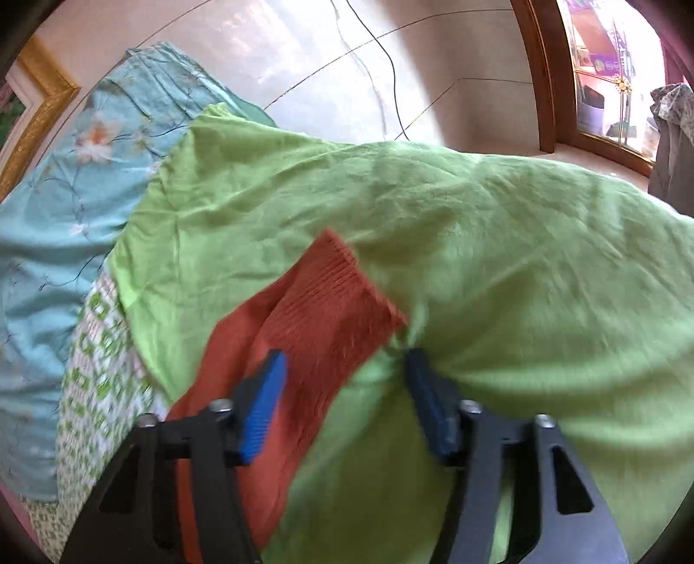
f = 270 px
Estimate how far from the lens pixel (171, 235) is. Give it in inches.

approximately 12.6 in

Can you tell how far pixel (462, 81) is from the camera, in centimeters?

approximately 134.8 cm

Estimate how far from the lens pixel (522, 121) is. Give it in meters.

approximately 1.263 m

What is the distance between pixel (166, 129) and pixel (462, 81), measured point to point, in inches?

approximately 76.8 in

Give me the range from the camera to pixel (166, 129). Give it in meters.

approximately 0.310 m

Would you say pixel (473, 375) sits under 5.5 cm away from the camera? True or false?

false

